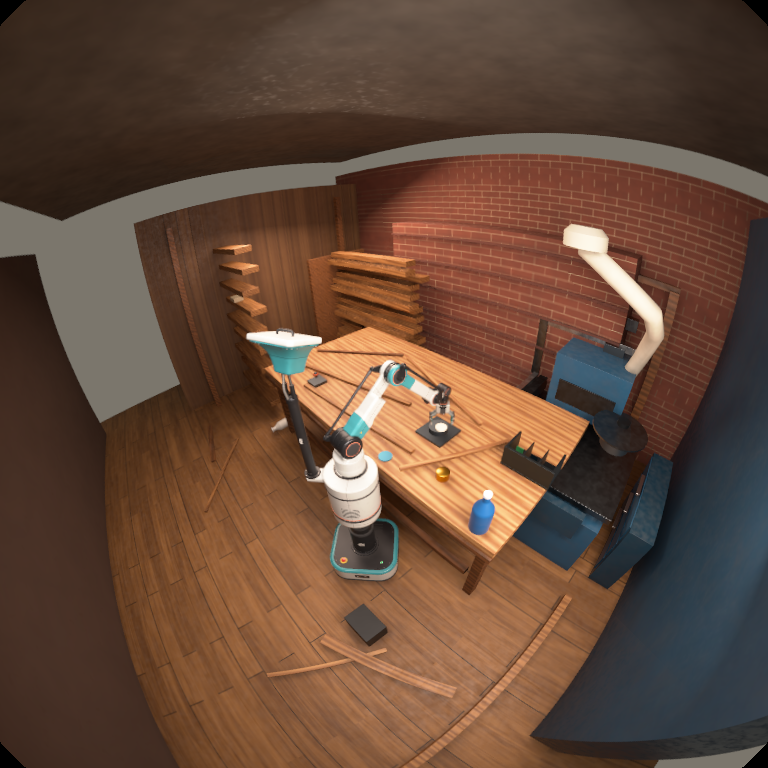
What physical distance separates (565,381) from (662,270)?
4.558 feet

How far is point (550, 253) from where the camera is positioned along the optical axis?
213.7 centimetres

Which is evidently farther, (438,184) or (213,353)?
(213,353)

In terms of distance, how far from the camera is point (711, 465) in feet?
3.71

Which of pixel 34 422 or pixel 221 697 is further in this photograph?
pixel 34 422

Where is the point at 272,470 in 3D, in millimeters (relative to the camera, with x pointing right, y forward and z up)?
(-1103, 2923, -856)

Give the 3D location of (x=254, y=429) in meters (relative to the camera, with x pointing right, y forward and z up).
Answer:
(-1.519, 3.477, -0.534)

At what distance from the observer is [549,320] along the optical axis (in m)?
2.40

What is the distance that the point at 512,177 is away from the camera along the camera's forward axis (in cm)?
250.1

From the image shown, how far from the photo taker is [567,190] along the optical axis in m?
2.16

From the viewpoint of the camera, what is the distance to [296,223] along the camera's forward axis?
152.42 inches

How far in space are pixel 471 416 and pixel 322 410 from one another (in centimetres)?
109.6

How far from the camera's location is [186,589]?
177.5 cm

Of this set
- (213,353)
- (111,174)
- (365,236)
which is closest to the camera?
(111,174)

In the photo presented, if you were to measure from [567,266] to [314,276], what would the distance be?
9.864 ft

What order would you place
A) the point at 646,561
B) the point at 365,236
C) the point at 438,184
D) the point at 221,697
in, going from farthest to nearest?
the point at 365,236
the point at 438,184
the point at 646,561
the point at 221,697

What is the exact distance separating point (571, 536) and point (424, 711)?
1433 millimetres

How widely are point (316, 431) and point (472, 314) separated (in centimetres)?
207.2

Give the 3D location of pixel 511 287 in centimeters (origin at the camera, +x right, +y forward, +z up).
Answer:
(113.8, 258.1, 86.1)

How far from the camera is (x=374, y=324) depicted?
147.08 inches

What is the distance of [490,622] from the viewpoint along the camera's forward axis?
1593 mm

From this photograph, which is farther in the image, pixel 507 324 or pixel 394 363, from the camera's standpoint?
pixel 507 324

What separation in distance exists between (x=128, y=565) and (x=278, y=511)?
160.2 cm
